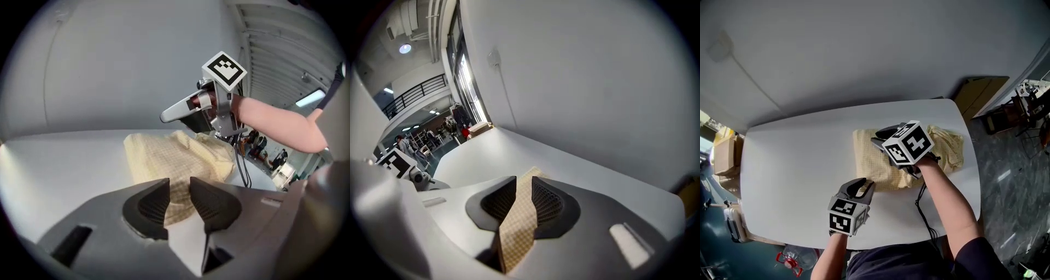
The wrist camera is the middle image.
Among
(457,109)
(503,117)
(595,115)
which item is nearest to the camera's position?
(595,115)

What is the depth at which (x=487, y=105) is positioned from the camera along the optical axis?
0.73 m

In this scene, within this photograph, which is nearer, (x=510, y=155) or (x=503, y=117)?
(x=510, y=155)

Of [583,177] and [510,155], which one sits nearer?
[583,177]

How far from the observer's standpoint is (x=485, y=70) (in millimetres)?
498

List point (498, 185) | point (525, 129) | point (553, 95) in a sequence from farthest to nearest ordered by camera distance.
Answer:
point (525, 129)
point (553, 95)
point (498, 185)

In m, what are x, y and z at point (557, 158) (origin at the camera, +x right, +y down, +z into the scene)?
(0.110, 0.073, 0.273)

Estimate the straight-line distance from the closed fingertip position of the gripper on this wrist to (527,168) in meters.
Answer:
0.17

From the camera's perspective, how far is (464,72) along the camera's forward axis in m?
1.49

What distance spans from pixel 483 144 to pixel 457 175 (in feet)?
0.88

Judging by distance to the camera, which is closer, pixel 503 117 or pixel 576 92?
pixel 576 92

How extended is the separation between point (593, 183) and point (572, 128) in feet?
0.74

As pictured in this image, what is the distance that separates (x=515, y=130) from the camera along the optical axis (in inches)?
24.90

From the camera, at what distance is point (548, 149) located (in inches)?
12.91

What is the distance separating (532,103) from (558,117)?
14.9 centimetres

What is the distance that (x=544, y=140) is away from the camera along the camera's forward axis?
18.55 inches

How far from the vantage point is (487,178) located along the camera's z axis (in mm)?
260

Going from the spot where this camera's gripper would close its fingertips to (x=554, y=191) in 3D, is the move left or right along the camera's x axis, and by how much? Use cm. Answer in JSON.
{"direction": "right", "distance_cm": 3.3}

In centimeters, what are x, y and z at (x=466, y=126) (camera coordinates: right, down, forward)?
(-233.5, -47.6, 288.0)

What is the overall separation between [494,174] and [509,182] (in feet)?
0.74

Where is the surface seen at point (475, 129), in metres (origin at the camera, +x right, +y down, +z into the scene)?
(-0.508, -0.088, 0.767)

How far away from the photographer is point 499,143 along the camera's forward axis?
1.592 feet

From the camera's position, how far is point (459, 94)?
112.36 inches

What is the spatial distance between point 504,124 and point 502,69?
421 millimetres

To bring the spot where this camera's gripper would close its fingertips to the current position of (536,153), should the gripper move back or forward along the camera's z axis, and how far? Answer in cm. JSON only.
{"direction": "forward", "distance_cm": 21.6}

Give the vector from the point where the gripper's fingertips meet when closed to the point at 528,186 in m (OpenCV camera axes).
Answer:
(0.014, 0.079, 0.098)

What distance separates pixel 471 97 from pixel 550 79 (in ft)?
7.85
